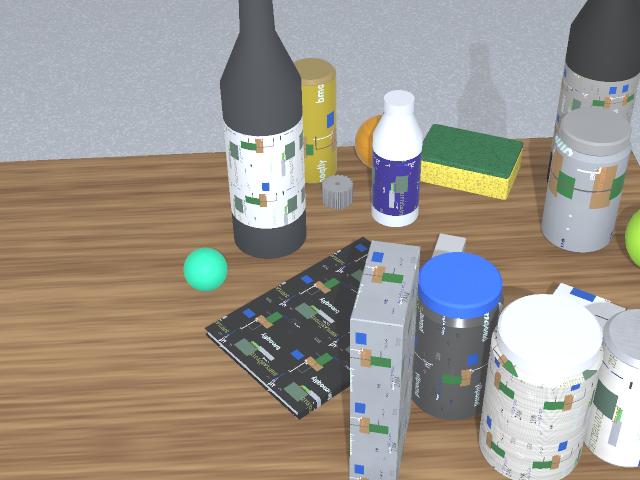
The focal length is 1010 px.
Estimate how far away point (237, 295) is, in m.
0.989
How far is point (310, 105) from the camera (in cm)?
105.6
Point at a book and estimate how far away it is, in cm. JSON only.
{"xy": [299, 332], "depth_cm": 93.5}
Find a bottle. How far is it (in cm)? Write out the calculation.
Position in the image: (396, 162)
Edge pixels: (372, 157), (421, 159)
Apparent span = sqrt((421 - 372)^2 + (159 - 157)^2) = 49 px
Physical span: about 5.0 cm
Distance = focal length * physical span / apparent span = 1010 * 5.0 / 49 = 103.1 cm
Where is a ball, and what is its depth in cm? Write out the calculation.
Position in the image: (205, 269)
Edge pixels: (183, 269), (227, 269)
Apparent span = 227 - 183 = 44 px
Physical span: about 4.2 cm
Distance = focal length * physical span / apparent span = 1010 * 4.2 / 44 = 96.4 cm
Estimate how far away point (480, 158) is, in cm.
109.8
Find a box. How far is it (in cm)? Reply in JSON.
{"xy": [382, 360], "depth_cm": 71.2}
